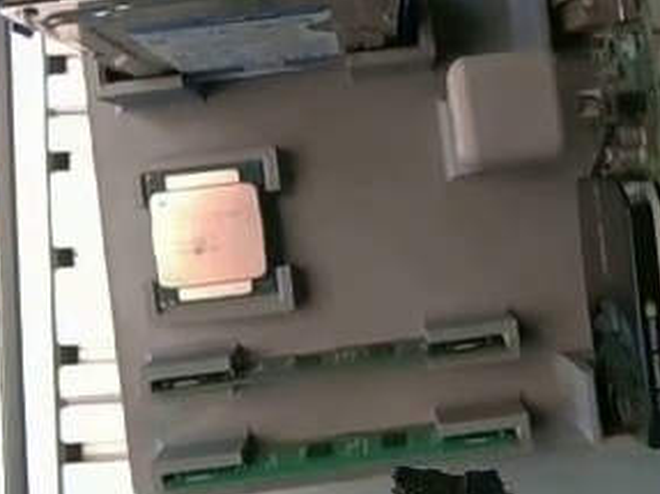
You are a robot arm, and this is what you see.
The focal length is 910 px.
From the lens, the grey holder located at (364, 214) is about 0.368 m away.
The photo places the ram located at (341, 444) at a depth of 0.367 m.
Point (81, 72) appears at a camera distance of 0.383 m.
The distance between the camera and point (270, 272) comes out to 0.361 m.
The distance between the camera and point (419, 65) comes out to 0.348 m.
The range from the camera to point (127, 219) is 0.376 m.
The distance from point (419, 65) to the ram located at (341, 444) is 0.152 m.
